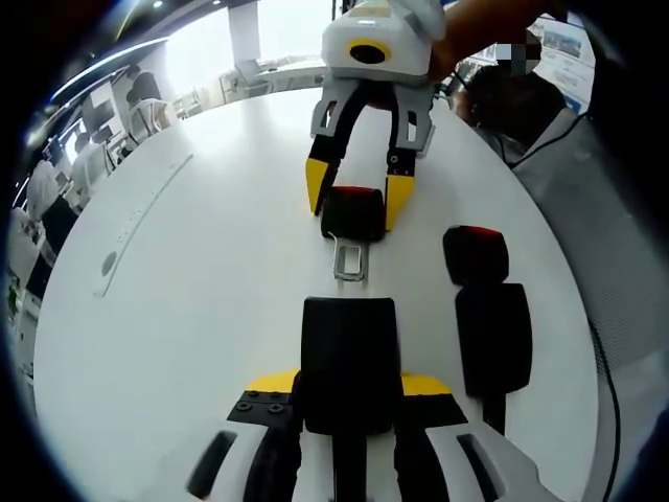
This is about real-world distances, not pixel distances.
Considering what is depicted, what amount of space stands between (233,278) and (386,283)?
12.1 centimetres

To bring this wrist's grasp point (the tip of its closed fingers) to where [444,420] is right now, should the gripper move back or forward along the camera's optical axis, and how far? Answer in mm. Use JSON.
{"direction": "back", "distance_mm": 58}

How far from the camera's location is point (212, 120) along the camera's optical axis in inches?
16.97

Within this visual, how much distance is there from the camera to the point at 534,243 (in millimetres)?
183

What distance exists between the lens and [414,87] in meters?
0.129

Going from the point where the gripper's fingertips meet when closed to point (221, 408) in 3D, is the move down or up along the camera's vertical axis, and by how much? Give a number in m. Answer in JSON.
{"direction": "down", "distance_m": 0.037}

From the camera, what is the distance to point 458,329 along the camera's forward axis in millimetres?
138

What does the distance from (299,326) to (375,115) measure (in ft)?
1.325

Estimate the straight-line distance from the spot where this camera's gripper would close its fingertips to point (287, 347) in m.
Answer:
0.046

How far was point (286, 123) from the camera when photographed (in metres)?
0.339

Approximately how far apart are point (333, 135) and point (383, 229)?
90 millimetres

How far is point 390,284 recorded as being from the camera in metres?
0.160

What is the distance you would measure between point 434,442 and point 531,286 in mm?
189

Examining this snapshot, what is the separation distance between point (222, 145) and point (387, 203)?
1.094 feet

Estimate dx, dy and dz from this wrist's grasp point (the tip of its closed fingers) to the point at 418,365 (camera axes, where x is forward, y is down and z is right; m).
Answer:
(0.012, 0.006, 0.045)

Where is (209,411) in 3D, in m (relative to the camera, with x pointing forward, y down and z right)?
(0.107, 0.100, -0.093)

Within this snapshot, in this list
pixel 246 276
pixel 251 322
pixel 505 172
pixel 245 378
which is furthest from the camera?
pixel 505 172

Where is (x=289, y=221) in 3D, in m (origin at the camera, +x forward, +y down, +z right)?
(0.196, -0.041, -0.051)

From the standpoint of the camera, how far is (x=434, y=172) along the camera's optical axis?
9.52 inches

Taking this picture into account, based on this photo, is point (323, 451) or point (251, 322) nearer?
point (323, 451)

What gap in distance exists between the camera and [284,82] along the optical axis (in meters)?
1.457

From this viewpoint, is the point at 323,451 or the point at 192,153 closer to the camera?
the point at 323,451

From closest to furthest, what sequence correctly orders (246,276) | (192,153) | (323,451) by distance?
(323,451) < (246,276) < (192,153)

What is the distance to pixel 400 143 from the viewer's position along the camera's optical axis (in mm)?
151

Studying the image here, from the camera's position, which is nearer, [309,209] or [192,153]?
[309,209]

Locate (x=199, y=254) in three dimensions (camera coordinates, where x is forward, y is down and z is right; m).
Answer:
(0.179, -0.011, -0.138)

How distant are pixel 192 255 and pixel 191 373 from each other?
0.112m
